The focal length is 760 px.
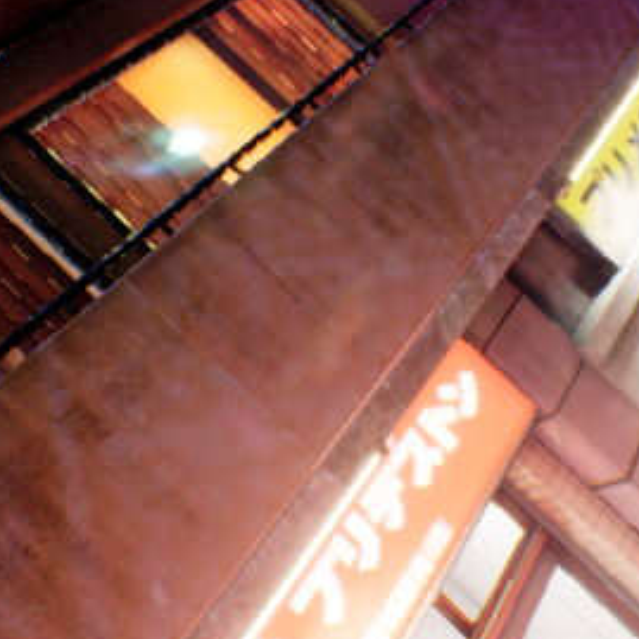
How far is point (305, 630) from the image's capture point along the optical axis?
3.83m

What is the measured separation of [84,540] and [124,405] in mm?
471

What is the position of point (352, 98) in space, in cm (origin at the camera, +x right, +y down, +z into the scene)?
(18, -115, 380)

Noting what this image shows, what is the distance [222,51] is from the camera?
609 centimetres

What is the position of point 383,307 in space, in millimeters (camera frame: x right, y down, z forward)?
(294, -71, 3416)

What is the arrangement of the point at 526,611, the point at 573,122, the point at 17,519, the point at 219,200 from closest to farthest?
the point at 17,519 → the point at 219,200 → the point at 573,122 → the point at 526,611

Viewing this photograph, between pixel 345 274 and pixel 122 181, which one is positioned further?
pixel 122 181

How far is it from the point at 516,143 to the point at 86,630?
3.10 m

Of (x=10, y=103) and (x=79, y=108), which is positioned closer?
(x=10, y=103)

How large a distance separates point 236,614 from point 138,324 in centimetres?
110

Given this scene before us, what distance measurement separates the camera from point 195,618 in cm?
271

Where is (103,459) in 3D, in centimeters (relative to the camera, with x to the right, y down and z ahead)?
(-75, 47, 277)

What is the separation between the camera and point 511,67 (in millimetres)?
4335

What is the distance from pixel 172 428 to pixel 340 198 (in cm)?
133

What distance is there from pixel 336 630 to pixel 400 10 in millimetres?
4702

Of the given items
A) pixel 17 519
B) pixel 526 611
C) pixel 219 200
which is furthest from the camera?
pixel 526 611

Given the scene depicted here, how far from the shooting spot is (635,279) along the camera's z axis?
523 centimetres

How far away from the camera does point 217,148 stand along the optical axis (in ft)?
18.9

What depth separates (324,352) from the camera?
3.23 meters

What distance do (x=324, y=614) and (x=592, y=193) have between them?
11.6 ft

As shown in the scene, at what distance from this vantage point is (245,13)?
593 cm

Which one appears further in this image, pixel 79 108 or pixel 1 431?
pixel 79 108

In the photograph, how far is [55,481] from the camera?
2.70 meters
